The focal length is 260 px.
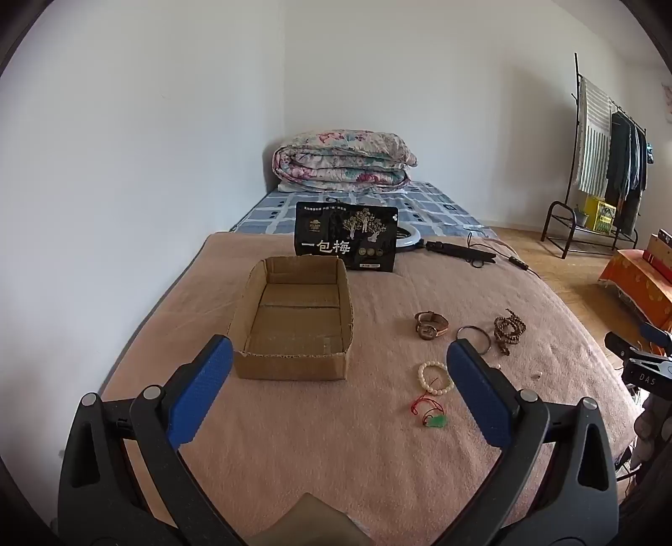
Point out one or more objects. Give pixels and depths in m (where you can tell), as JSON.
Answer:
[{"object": "pink blanket", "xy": [336, 462], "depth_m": 0.235}, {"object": "brown wristwatch", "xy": [431, 324], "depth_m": 0.438}, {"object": "black snack bag", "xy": [347, 235], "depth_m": 0.593}, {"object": "white bead bracelet", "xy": [435, 377]}, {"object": "dark bangle", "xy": [473, 336]}, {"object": "folded floral quilt", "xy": [342, 162], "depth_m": 1.255}]

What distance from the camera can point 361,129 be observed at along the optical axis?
5.230 ft

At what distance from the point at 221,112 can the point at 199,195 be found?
312mm

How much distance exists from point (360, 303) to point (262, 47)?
1.28 metres

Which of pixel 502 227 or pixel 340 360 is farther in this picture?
pixel 502 227

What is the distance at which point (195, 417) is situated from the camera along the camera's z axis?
0.228ft

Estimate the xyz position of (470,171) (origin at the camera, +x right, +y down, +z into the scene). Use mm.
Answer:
(1016, -709, 1704)

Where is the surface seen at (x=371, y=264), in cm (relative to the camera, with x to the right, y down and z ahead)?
(8.1, -0.1, 60.0)

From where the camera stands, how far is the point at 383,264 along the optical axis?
0.60 m

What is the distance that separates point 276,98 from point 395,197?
92.7cm

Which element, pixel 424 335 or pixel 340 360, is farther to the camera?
pixel 424 335

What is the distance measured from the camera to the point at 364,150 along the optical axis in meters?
1.19

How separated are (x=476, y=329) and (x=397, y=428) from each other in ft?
0.83

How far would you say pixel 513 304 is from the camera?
48.4 cm

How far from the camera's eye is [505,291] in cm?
53.0

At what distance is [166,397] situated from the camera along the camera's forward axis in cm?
6.2

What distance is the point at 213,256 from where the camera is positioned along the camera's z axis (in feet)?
2.12

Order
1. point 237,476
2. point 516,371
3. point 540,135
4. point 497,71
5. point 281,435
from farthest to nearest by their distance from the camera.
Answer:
1. point 540,135
2. point 497,71
3. point 516,371
4. point 281,435
5. point 237,476
